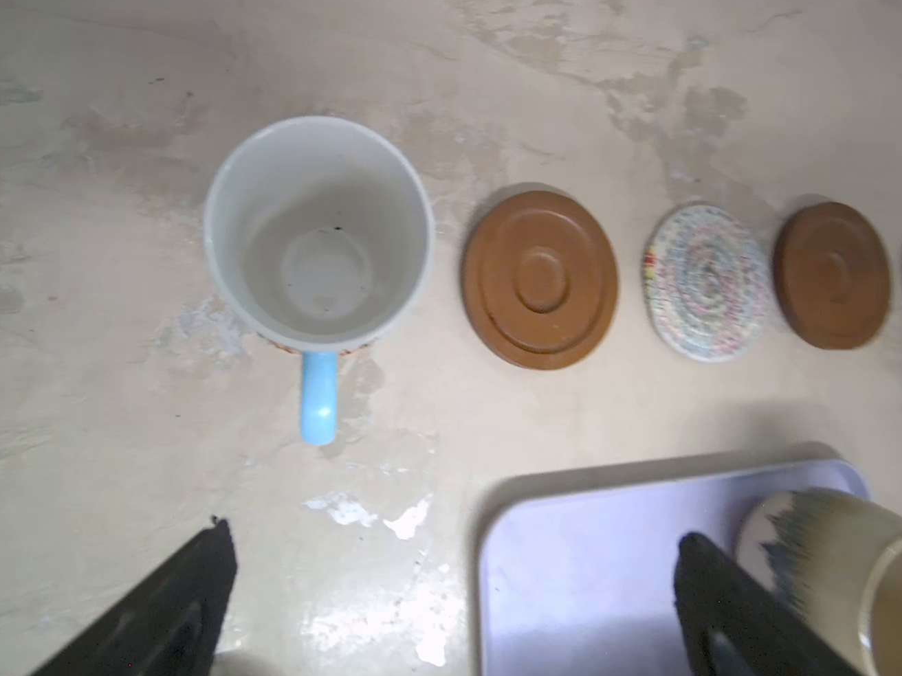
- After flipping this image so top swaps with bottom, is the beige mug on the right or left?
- right
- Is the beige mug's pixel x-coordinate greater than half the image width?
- yes
